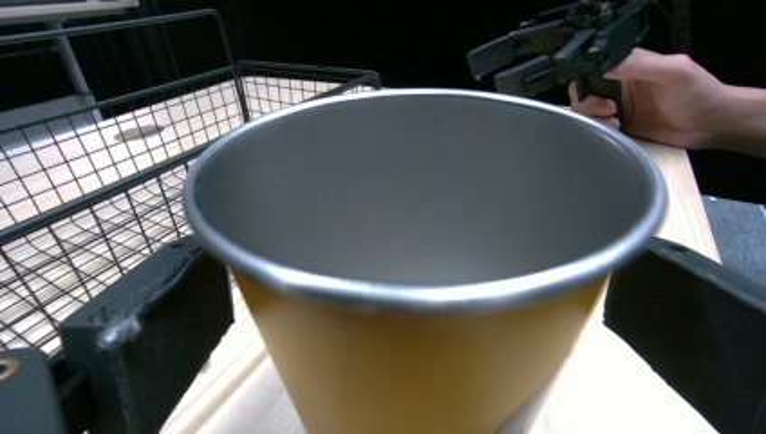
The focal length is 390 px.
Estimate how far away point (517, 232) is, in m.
0.109
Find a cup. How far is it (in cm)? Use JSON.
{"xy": [425, 263], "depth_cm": 12.7}
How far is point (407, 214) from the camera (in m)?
0.123
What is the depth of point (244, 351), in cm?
17.6
